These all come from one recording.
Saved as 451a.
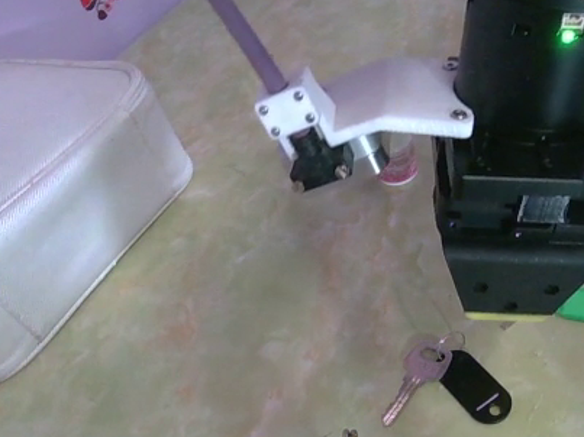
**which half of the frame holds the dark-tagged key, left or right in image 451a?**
right

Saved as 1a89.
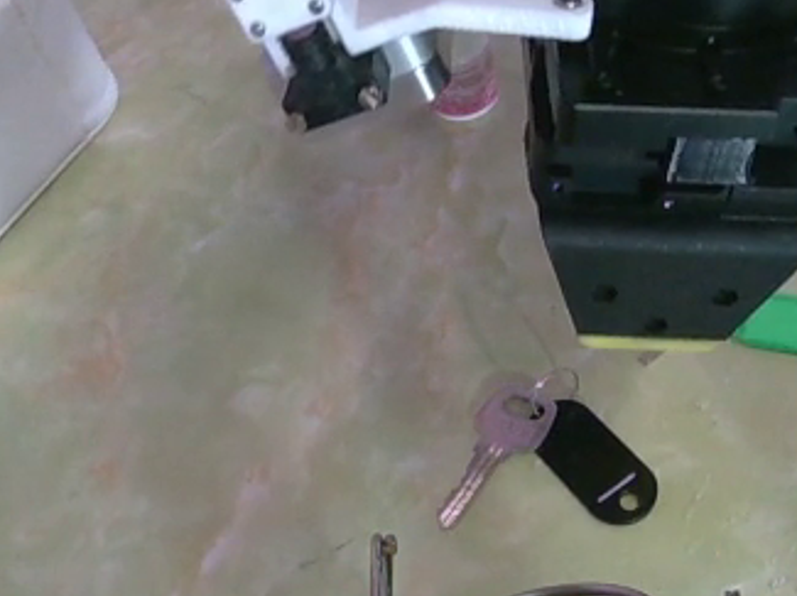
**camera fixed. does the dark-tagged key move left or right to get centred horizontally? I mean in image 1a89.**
left

